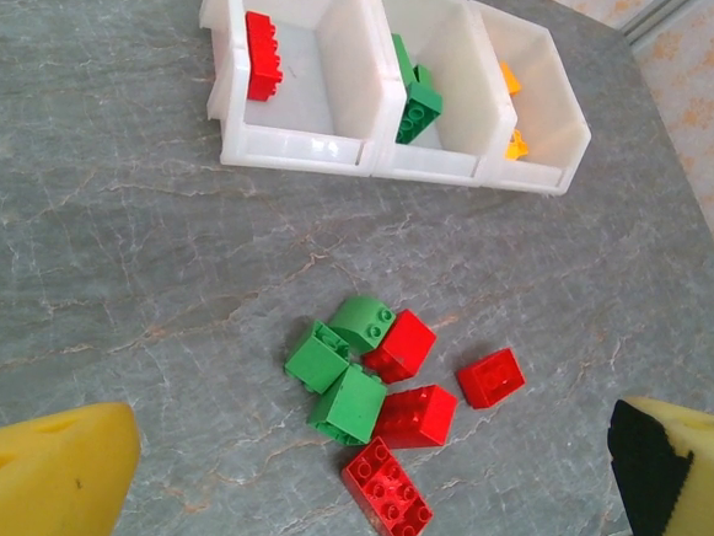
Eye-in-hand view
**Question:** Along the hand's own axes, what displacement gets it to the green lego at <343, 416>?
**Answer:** left by 1.6 cm, down by 15.2 cm, forward by 15.3 cm

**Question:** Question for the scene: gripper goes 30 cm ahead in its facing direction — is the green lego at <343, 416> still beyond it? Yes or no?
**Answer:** no

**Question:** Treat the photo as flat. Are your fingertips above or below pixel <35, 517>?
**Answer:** above

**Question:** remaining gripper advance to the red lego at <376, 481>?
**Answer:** 14.1 cm

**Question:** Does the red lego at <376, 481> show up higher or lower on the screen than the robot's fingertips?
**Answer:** lower

